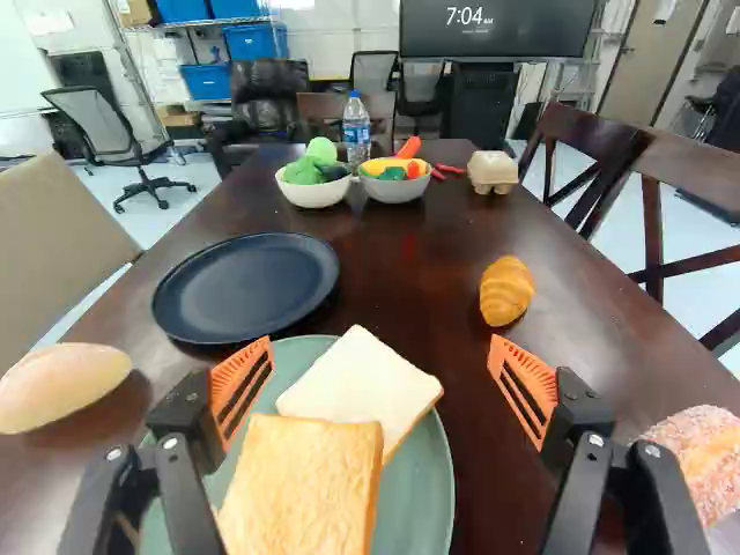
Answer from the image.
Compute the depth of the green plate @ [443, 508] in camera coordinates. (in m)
0.19 m
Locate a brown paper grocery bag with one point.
There isn't a brown paper grocery bag in this view.
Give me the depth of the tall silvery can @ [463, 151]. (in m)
I can't spot any tall silvery can.
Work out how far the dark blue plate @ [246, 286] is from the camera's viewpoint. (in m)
0.41 m
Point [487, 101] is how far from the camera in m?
2.73 m
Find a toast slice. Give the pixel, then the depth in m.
[301, 481], 0.19 m
